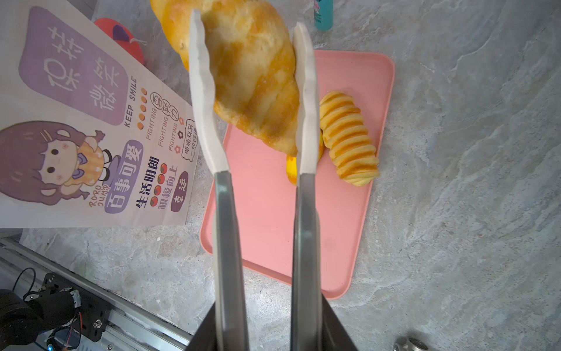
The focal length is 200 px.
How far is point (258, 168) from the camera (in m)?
0.36
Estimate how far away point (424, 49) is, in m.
0.32
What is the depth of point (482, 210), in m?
0.28
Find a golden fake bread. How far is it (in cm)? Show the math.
Location: (347, 142)
Edges: (328, 93), (366, 184)
Apparent size = √((366 − 328)² + (184 − 93)²) = 99 px
Physical size ≈ 14.3 cm
Distance from the camera = focal length × physical size ÷ apparent size = 200 × 14.3 ÷ 99 = 28.9 cm
